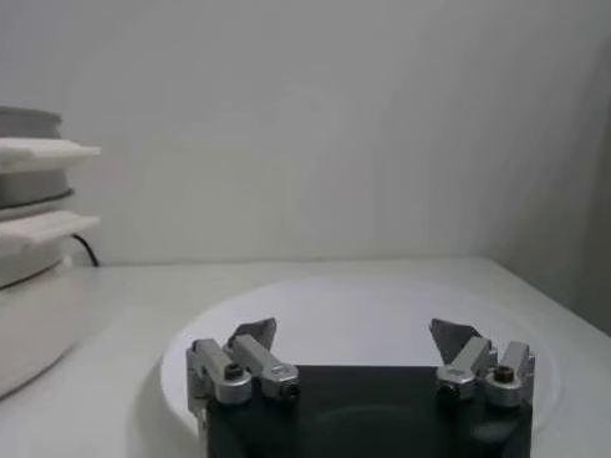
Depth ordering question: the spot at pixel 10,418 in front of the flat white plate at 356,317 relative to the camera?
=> yep
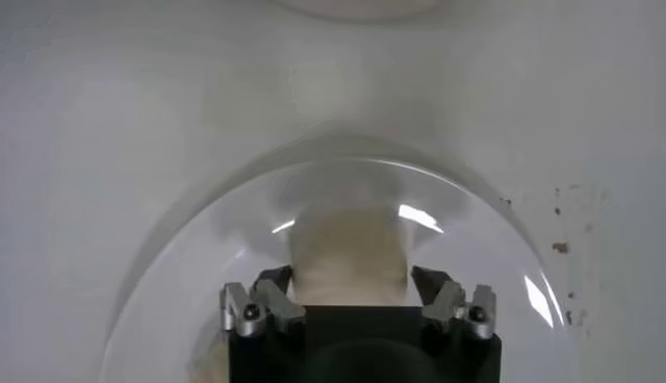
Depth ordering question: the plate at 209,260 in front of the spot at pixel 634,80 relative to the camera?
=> yep
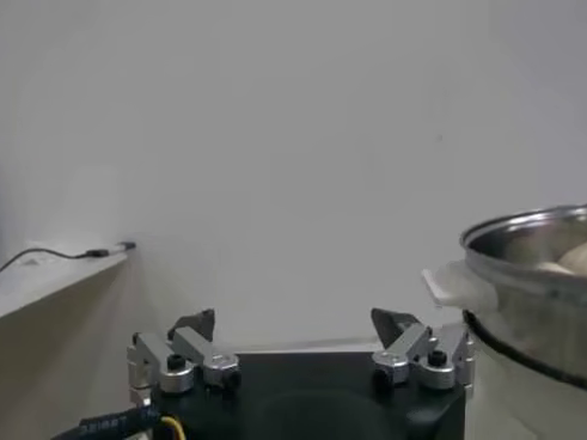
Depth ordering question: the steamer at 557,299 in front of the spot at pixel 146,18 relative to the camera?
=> yep
